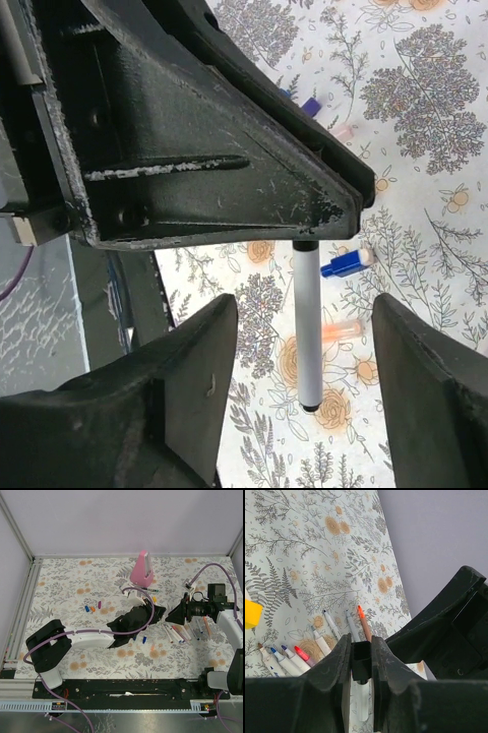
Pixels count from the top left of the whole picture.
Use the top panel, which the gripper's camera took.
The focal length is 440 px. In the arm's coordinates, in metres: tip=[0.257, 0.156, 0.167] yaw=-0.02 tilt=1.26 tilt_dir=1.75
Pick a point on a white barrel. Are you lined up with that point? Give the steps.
White barrel: at (307, 336)
Going straight down, the gripper lands at: (303, 302)
Offset right in the picture: about -0.004 m
Offset up in the picture: about -0.010 m
Picture right, in the arm's axes = (cos(yaw), sin(yaw)) = (cos(-0.02), sin(-0.02)) = (1.000, -0.020)
Picture up, in the arm's axes = (-sin(yaw), cos(yaw)) = (0.020, 1.000)
Move = offset right * picture right + offset up * picture up = -0.004 * (1.000, -0.020) + (-0.010) * (0.020, 1.000) = (-0.004, -0.010) m
New position = tip + move = (0.257, 0.156) + (-0.004, -0.010) = (0.253, 0.146) m
Length of the move = sqrt((-0.004)^2 + (-0.010)^2) = 0.011 m
Lined up (within 0.02 m)? 0.011 < 0.02, so yes
